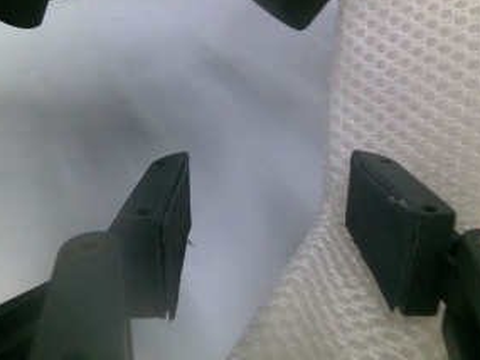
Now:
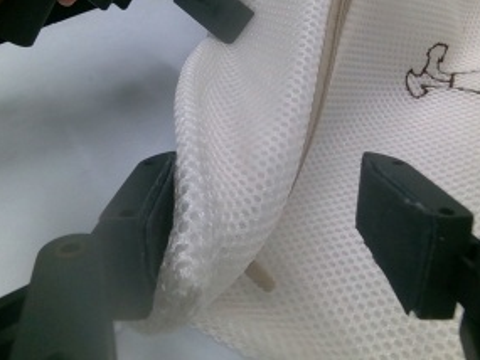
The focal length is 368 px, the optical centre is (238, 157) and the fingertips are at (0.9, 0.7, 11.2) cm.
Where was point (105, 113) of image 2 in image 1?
[120, 107]
